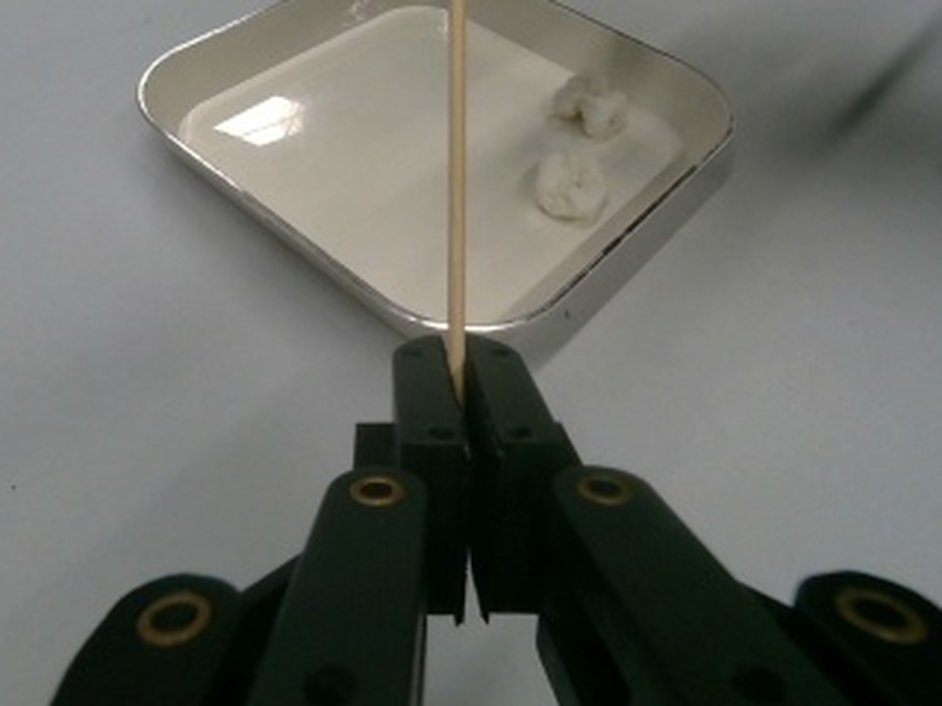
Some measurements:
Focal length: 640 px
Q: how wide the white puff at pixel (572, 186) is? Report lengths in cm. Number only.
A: 2.1
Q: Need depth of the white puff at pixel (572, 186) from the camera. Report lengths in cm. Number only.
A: 19.1
